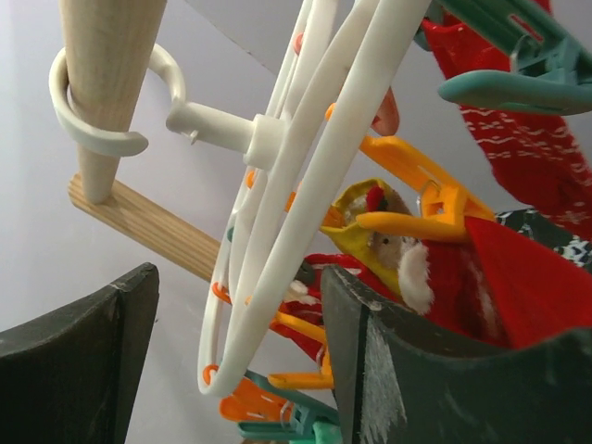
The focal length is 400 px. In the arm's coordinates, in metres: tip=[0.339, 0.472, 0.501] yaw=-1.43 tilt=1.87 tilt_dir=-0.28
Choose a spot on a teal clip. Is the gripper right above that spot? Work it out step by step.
Teal clip: pixel (559, 82)
Going straight down, the gripper lands at: (269, 294)
Error right in the picture ≈ 0.107 m
Error up in the picture ≈ -0.019 m, after correcting for the viewing angle (in raw pixels, the point is above the landing spot)
Picture right, in the arm's axes = (cos(yaw), sin(yaw)) = (cos(-1.43), sin(-1.43)) = (0.140, -0.990)
Picture up, in the arm's axes = (-sin(yaw), cos(yaw)) = (0.990, 0.140)
Move = error right · picture right + error up · picture up = 0.107 · (0.140, -0.990) + (-0.019) · (0.990, 0.140) = (-0.004, -0.109) m
Target = tip + move = (0.339, 0.472) + (-0.004, -0.109) = (0.335, 0.363) m
Length of the move = √((-0.004)² + (-0.109)²) = 0.109 m
Lined up (within 0.02 m)? 0.109 ≥ 0.02, so no
